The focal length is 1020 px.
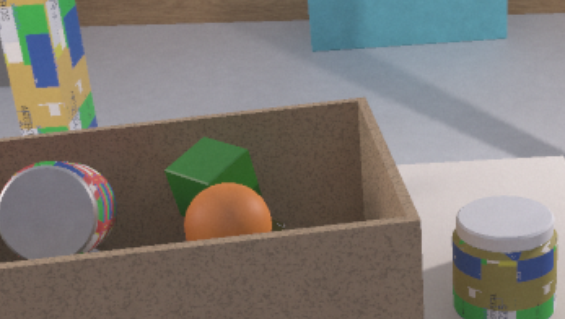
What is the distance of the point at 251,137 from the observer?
3.147 ft

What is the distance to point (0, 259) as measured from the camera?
988mm

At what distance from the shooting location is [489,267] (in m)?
0.856

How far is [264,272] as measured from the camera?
28.73 inches

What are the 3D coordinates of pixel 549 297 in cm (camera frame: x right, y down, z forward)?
(23.0, 11.9, 87.8)

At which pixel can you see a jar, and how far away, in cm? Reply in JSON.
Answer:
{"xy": [56, 210], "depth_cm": 77.2}

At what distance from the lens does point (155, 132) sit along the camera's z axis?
950mm

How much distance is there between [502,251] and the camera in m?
0.849

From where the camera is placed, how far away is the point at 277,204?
0.988 meters

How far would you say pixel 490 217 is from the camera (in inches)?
34.66

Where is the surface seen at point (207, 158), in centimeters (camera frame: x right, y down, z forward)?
(-6.5, 0.0, 88.3)
